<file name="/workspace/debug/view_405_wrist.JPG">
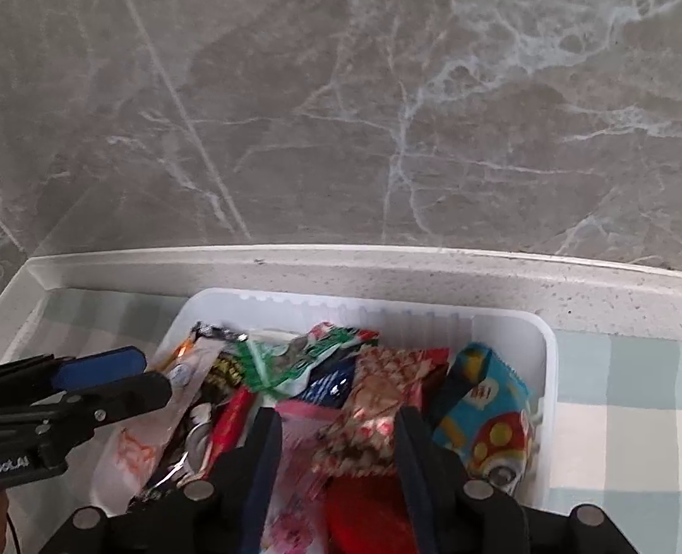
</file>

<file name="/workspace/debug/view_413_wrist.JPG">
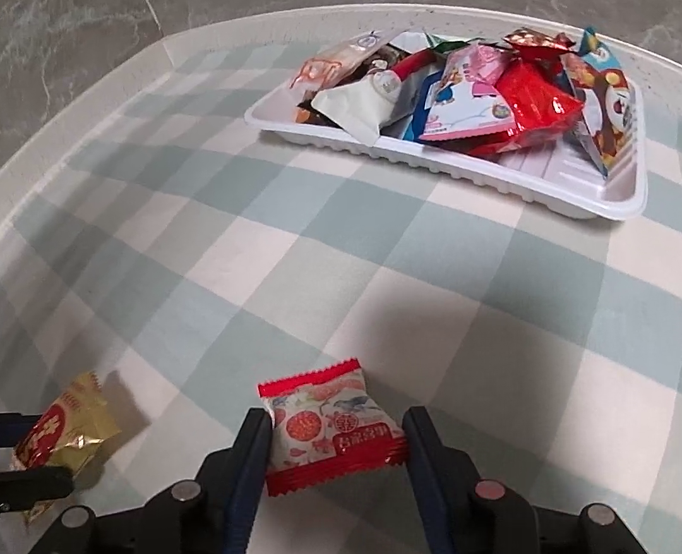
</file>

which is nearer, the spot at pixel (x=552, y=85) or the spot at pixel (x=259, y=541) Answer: The spot at pixel (x=259, y=541)
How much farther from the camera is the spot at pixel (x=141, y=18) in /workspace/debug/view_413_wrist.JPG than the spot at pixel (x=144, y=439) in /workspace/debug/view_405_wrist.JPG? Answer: 28.8 centimeters
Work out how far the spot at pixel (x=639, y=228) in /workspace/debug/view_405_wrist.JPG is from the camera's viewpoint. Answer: About 16.5 centimeters
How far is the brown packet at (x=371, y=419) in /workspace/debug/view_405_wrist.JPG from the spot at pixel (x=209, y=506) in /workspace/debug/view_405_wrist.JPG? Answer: About 8.6 centimeters
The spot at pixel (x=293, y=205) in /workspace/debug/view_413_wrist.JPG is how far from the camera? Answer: About 23.8 centimeters
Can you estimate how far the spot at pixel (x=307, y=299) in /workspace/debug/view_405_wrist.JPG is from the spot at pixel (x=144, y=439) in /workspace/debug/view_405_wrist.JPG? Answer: About 14.4 centimeters
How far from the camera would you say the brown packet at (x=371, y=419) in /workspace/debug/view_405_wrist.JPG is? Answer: About 14.3 centimeters
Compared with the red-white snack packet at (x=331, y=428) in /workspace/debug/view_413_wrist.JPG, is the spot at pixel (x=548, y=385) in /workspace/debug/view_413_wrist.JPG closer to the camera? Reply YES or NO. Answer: NO
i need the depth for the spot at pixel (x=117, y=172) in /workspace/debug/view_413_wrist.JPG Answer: About 34.3 centimeters
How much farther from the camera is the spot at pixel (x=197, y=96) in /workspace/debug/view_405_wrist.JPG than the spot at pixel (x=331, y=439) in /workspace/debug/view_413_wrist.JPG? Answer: 9.1 centimeters
